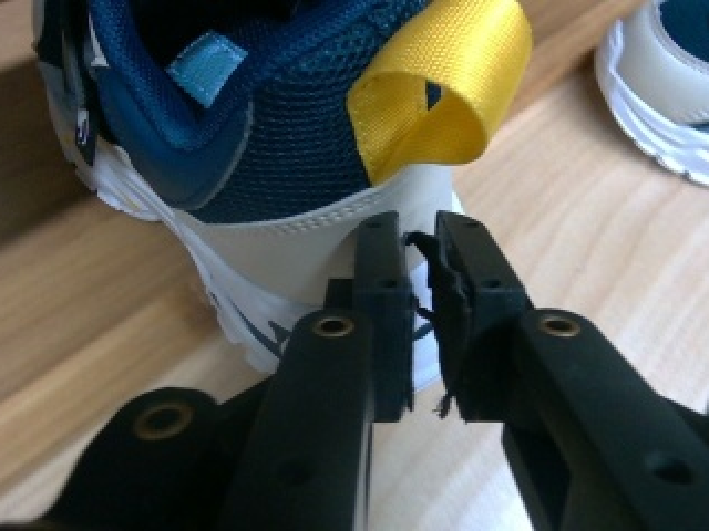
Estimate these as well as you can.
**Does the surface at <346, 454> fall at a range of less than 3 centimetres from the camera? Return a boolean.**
false

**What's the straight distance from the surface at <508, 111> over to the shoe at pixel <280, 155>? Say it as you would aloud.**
sixteen centimetres

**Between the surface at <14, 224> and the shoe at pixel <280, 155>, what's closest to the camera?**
the shoe at pixel <280, 155>

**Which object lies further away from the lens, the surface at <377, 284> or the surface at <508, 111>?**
the surface at <508, 111>

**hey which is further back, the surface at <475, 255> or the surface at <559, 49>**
the surface at <559, 49>

